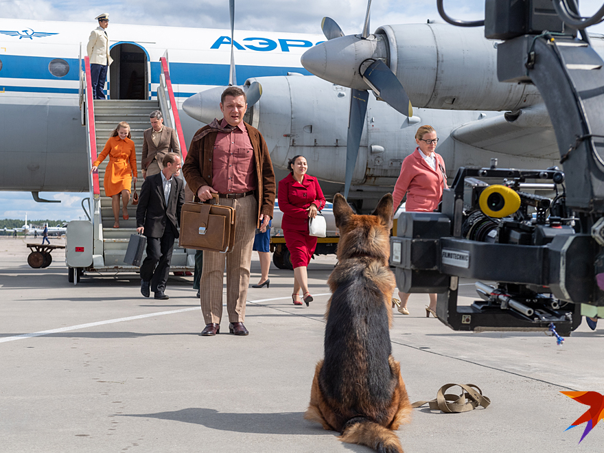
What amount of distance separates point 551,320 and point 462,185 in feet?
2.25

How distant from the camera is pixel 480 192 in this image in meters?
2.78

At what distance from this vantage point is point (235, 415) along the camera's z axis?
307 centimetres

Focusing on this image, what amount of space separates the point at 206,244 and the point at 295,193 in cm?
250

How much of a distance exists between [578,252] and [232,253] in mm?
3616

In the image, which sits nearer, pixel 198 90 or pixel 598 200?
pixel 598 200

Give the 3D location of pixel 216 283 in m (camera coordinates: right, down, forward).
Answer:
(-0.73, 0.49, 5.36)

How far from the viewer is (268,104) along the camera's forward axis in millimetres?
10835

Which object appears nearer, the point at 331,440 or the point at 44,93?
the point at 331,440

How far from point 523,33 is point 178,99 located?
34.6 feet

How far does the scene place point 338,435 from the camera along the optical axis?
2781mm

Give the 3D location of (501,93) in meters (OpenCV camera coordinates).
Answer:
(2.21, -1.48, 7.00)

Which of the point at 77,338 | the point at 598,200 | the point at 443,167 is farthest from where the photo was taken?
the point at 443,167

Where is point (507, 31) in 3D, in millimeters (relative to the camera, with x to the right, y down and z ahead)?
(826, -785, 2536)

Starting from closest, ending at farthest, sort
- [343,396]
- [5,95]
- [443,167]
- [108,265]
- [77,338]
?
[343,396], [77,338], [443,167], [108,265], [5,95]

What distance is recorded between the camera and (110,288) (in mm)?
9303

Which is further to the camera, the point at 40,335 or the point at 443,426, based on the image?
the point at 40,335

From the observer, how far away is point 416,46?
23.9ft

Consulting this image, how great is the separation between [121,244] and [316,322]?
4433mm

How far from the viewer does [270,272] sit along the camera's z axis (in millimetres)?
13631

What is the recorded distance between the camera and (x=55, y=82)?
11779mm

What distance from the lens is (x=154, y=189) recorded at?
309 inches

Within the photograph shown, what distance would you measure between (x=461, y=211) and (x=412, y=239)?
0.88 feet
